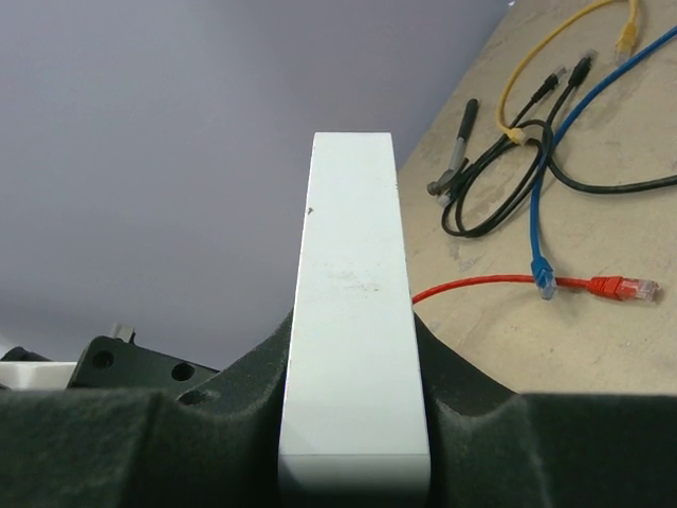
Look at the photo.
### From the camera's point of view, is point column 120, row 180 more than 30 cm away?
Yes.

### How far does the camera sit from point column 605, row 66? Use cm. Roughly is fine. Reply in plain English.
From where the picture was taken, point column 605, row 66 is about 44 cm away.

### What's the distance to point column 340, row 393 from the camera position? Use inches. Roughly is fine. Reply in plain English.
The camera sees point column 340, row 393 at a depth of 3 in.

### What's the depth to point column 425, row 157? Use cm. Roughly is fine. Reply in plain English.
Looking through the camera, point column 425, row 157 is about 69 cm away.

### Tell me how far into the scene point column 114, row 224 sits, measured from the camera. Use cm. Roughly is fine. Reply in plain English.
The distance from the camera to point column 114, row 224 is 70 cm.

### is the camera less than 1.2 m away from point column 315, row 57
Yes.

